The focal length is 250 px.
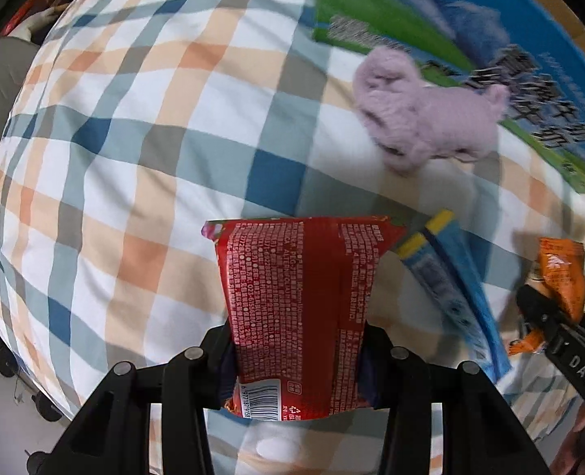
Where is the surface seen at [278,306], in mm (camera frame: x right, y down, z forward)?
(-5, 24, 84)

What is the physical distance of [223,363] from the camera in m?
0.078

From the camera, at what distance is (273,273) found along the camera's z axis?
0.082m

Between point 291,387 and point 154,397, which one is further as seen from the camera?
point 291,387

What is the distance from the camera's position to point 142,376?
0.067m

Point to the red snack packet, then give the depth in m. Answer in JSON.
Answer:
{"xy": [297, 313], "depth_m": 0.084}

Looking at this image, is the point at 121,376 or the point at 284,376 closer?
the point at 121,376

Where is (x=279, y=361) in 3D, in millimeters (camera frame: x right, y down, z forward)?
(-5, 47, 87)

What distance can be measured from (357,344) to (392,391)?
0.024 m

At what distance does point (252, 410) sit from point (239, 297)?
2.33 inches

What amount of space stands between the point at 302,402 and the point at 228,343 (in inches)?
1.62

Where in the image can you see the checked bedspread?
(130, 146)

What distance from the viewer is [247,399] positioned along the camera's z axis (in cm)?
9.2

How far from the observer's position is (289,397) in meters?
0.090

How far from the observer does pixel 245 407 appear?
0.093 metres

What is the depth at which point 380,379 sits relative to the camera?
0.223ft

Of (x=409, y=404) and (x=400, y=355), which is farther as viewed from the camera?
(x=400, y=355)

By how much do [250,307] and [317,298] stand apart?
0.93 inches

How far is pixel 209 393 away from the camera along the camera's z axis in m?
0.065
